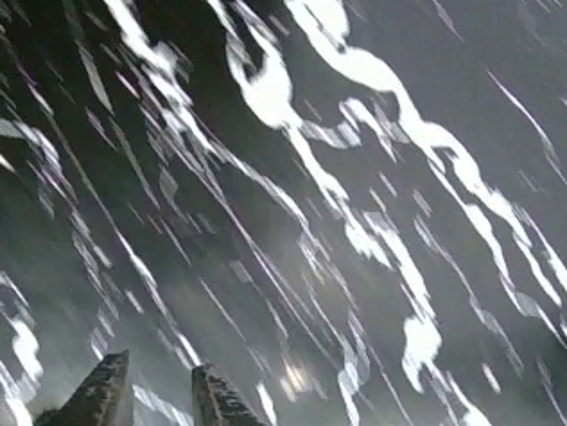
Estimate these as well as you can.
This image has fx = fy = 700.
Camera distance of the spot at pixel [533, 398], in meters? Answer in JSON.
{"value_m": 0.259}
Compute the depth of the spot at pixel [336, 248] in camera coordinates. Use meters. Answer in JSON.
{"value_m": 0.246}
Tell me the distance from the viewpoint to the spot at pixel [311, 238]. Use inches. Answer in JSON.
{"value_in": 9.6}
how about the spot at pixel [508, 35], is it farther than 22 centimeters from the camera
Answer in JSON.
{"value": true}
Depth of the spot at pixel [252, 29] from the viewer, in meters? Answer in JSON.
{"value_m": 0.267}
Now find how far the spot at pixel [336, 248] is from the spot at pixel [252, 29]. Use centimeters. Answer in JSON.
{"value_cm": 8.7}
